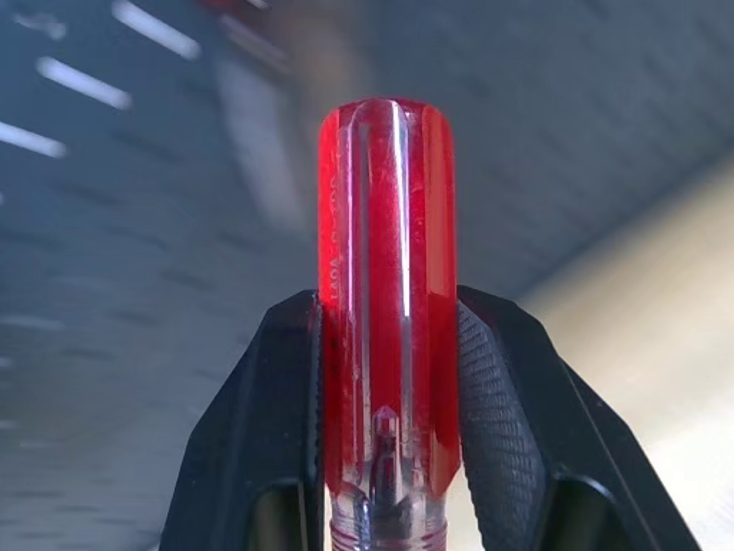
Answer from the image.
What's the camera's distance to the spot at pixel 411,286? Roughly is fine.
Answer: about 9 cm
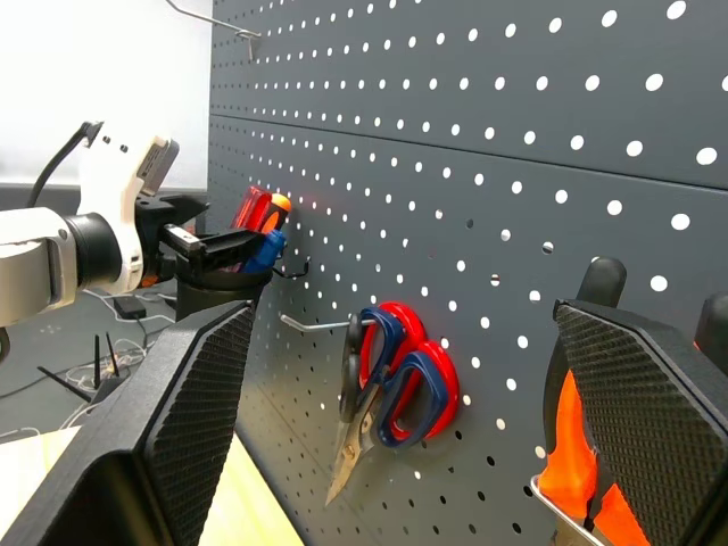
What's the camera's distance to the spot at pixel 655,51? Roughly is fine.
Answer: about 16 cm
